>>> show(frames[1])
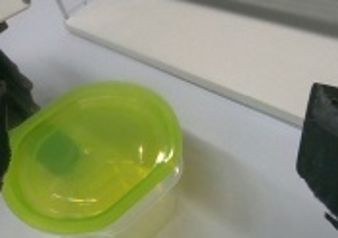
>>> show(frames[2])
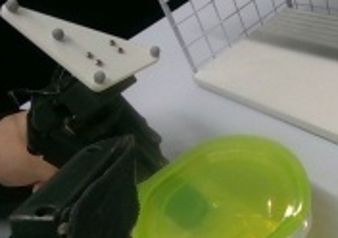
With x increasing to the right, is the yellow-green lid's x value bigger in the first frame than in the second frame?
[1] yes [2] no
[2]
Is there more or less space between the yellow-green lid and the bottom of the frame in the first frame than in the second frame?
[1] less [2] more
[2]
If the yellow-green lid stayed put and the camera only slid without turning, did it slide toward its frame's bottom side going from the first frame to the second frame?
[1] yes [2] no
[2]
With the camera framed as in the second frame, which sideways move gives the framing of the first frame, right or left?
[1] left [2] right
[2]
